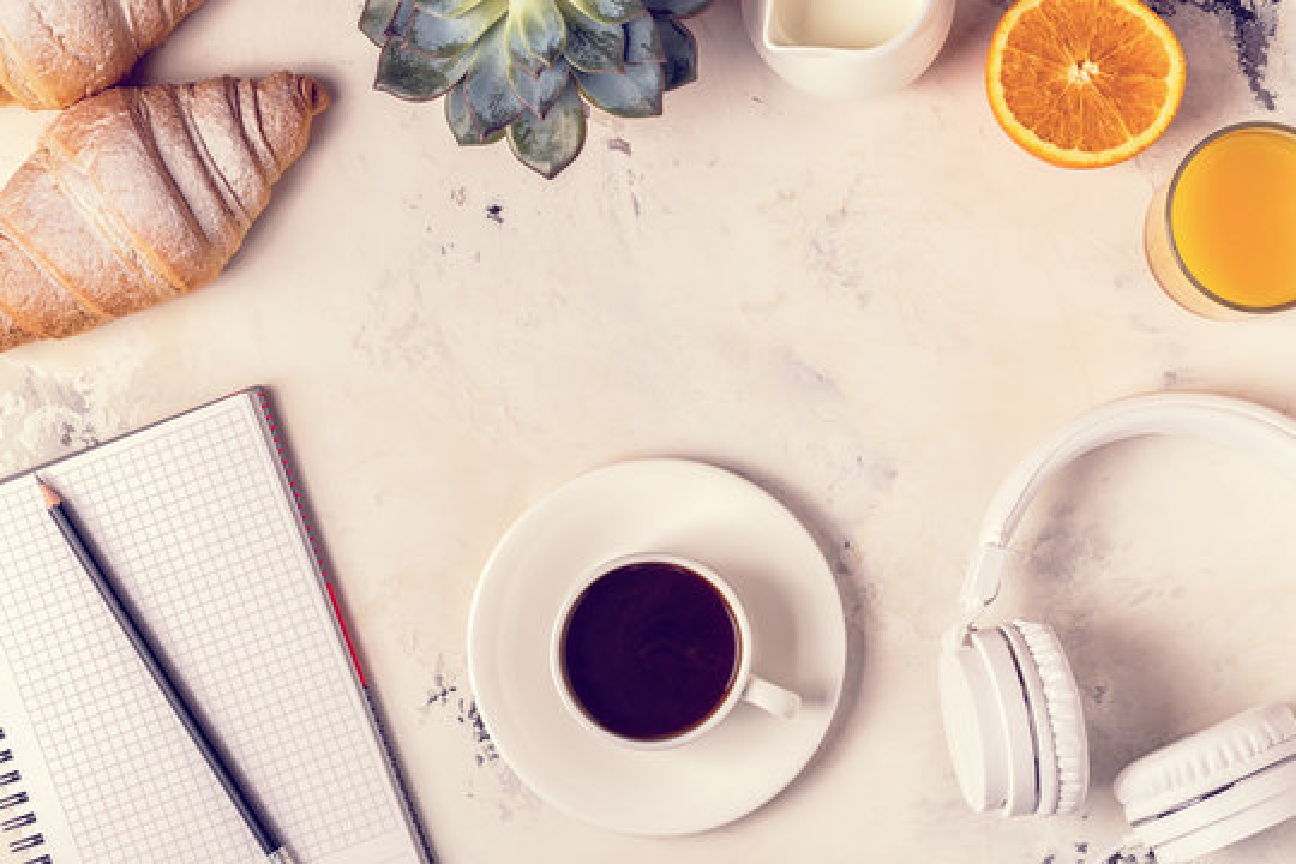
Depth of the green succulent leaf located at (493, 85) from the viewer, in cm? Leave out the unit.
63.3
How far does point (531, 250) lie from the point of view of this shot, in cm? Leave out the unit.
69.8
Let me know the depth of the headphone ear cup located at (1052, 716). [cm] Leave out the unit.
63.2
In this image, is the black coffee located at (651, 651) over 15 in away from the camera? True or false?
True
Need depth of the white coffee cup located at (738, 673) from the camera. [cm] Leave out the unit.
64.6
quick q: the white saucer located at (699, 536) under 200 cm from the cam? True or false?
True
